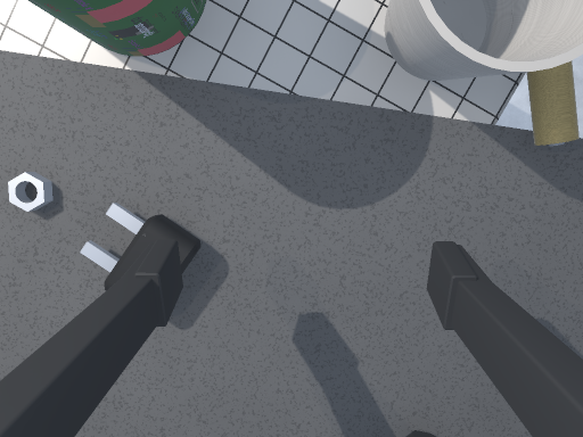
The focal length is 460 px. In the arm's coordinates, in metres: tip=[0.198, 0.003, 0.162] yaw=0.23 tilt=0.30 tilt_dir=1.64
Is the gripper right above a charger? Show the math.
Charger: at (141, 240)
Spot straight below the gripper: (297, 232)
Offset right in the image ~ -0.070 m
Offset up in the image ~ 0.000 m
Image right, in the arm's axes = (cos(yaw), sin(yaw)) = (cos(0.23), sin(0.23)) = (0.974, 0.228)
Image up, in the arm's axes = (-sin(yaw), cos(yaw)) = (-0.228, 0.974)
Move = offset right * image right + offset up * image up = -0.070 * (0.974, 0.228) + 0.000 * (-0.228, 0.974) = (-0.068, -0.016) m
Target = tip + move = (0.198, 0.003) + (-0.068, -0.016) = (0.130, -0.013) m
Distance to move = sqrt((-0.068)**2 + (-0.016)**2) = 0.070 m
Lined up (within 0.02 m)? 0.070 >= 0.02, so no
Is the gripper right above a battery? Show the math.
Battery: at (553, 105)
Spot straight below the gripper: (297, 232)
Offset right in the image ~ 0.114 m
Offset up in the image ~ 0.060 m
Image right, in the arm's axes = (cos(yaw), sin(yaw)) = (cos(0.23), sin(0.23)) = (0.974, 0.228)
Image up, in the arm's axes = (-sin(yaw), cos(yaw)) = (-0.228, 0.974)
Move = offset right * image right + offset up * image up = 0.114 * (0.974, 0.228) + 0.060 * (-0.228, 0.974) = (0.097, 0.084) m
Target = tip + move = (0.198, 0.003) + (0.097, 0.084) = (0.295, 0.087) m
Distance to move = sqrt(0.097**2 + 0.084**2) = 0.128 m
Lined up (within 0.02 m)? 0.128 >= 0.02, so no
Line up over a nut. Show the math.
Nut: at (21, 195)
Spot straight below the gripper: (297, 232)
Offset right in the image ~ -0.131 m
Offset up in the image ~ 0.019 m
Image right, in the arm's axes = (cos(yaw), sin(yaw)) = (cos(0.23), sin(0.23)) = (0.974, 0.228)
Image up, in the arm's axes = (-sin(yaw), cos(yaw)) = (-0.228, 0.974)
Move = offset right * image right + offset up * image up = -0.131 * (0.974, 0.228) + 0.019 * (-0.228, 0.974) = (-0.132, -0.011) m
Target = tip + move = (0.198, 0.003) + (-0.132, -0.011) = (0.066, -0.008) m
Distance to move = sqrt((-0.132)**2 + (-0.011)**2) = 0.132 m
Lined up already (within 0.02 m)? 0.132 >= 0.02, so no
